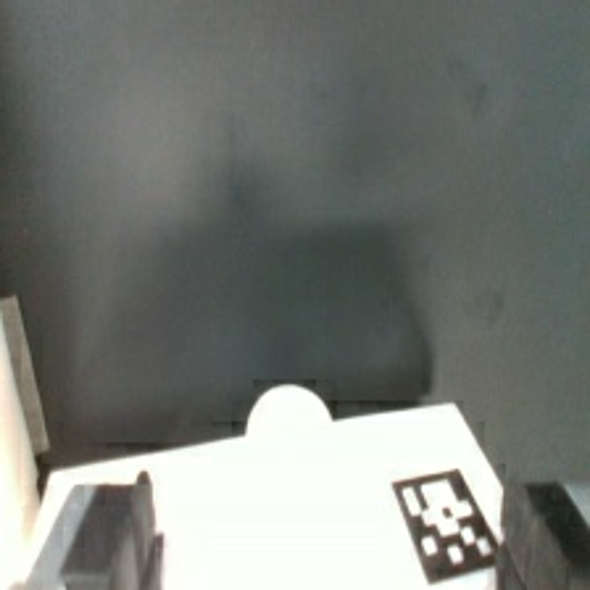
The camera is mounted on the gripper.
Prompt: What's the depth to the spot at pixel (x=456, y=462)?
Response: I'd say 9.8 cm.

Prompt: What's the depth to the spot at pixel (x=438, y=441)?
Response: I'd say 10.2 cm.

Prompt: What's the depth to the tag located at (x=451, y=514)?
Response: I'd say 9.0 cm.

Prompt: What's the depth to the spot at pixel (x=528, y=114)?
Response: I'd say 11.7 cm.

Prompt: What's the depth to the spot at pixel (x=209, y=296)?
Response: I'd say 10.8 cm.

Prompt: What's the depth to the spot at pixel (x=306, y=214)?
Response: I'd say 10.9 cm.

